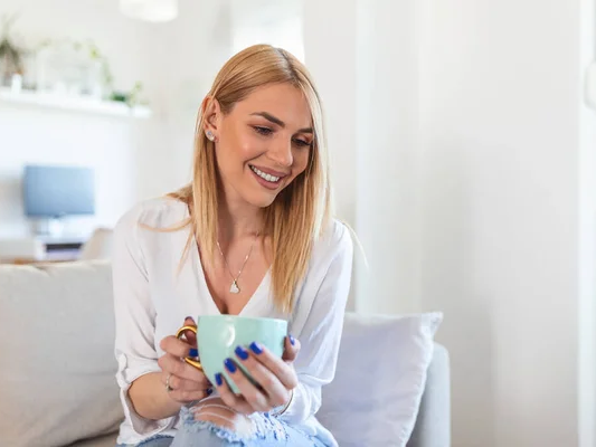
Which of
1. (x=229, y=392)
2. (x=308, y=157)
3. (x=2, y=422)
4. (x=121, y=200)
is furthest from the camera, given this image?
(x=121, y=200)

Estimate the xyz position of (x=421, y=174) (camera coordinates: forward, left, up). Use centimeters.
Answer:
(212, -38, 15)

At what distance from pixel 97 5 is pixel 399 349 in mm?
4362

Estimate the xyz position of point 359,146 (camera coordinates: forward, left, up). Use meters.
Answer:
(2.21, -0.20, 0.24)

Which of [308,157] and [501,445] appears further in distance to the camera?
[501,445]

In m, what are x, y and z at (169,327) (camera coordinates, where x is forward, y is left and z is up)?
(1.16, 0.22, -0.18)

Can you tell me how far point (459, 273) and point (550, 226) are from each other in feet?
1.08

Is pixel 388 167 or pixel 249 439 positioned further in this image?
pixel 388 167

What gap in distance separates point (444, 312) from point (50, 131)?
3.60 metres

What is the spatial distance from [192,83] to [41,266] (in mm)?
3668

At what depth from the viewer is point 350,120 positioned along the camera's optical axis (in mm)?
2207

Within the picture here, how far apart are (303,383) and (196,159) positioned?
430 millimetres

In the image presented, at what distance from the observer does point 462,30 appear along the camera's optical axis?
2015mm

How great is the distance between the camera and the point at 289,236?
1.25m

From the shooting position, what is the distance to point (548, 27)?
1.79 metres

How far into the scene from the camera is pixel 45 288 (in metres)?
1.56

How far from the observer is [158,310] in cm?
117

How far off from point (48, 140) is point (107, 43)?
35.2 inches

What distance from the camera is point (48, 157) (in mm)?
4797

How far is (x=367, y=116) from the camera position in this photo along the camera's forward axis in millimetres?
2249

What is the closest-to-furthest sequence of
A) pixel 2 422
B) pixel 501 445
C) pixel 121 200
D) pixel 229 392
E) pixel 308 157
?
pixel 229 392 → pixel 308 157 → pixel 2 422 → pixel 501 445 → pixel 121 200

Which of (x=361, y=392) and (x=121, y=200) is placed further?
(x=121, y=200)

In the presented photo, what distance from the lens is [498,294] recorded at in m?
1.90
